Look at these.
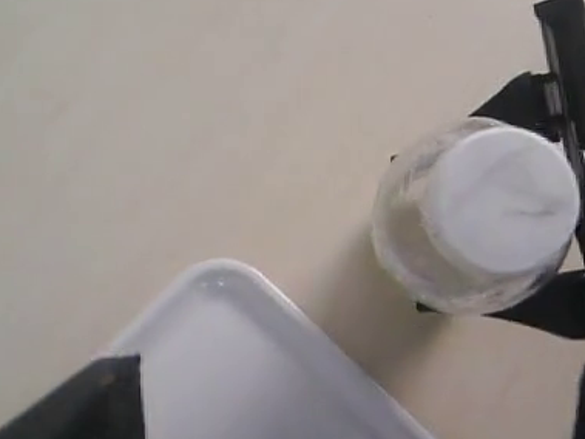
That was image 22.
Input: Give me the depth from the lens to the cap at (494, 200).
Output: roughly 20 cm
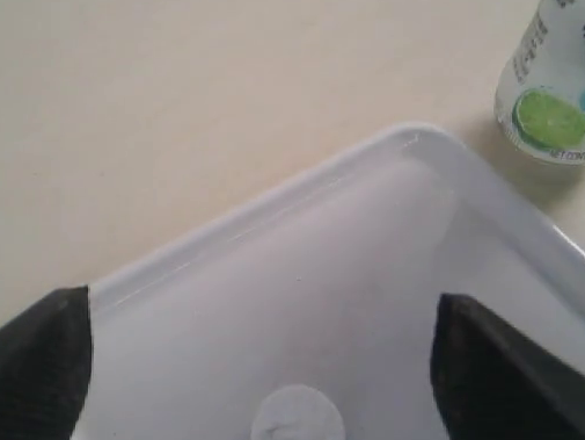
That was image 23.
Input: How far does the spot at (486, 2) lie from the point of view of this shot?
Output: roughly 41 cm
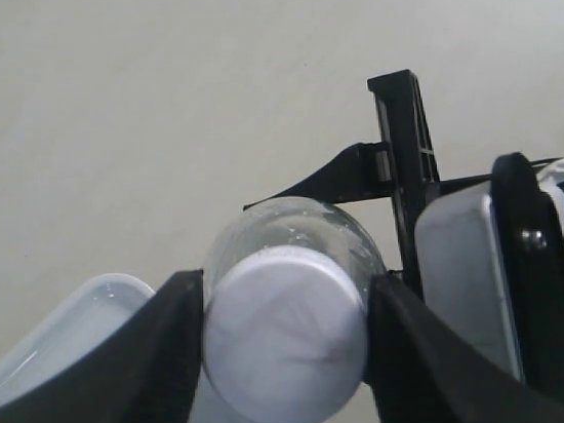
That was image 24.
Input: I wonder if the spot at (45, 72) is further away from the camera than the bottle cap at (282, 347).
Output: yes
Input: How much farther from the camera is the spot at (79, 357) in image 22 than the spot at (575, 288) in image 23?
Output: 13 cm
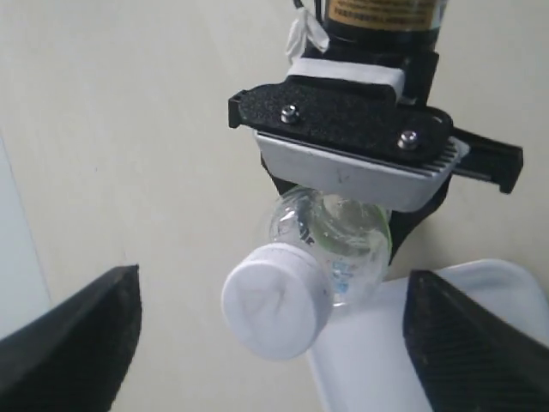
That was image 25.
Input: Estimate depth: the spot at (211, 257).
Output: roughly 45 cm
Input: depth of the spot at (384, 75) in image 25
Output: roughly 17 cm
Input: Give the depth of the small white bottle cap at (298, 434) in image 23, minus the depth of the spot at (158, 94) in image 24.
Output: -12 cm
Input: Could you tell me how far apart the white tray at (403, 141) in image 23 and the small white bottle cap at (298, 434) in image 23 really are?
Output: roughly 18 cm
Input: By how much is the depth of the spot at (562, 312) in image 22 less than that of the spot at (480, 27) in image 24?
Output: 11 cm
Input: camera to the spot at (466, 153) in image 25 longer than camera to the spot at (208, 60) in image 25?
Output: no
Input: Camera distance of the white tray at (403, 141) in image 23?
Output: roughly 34 cm
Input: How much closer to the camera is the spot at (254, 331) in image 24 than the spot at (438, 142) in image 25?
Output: 6 cm
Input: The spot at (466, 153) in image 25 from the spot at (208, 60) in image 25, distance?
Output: roughly 35 cm
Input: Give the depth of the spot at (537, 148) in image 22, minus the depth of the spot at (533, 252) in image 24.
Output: 7 cm
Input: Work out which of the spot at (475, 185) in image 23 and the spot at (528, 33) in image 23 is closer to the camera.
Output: the spot at (528, 33) in image 23
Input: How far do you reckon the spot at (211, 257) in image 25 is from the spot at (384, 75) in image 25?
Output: roughly 32 cm
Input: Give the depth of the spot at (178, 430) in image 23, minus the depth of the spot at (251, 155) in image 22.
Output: -18 cm
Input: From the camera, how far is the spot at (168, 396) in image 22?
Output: roughly 41 cm
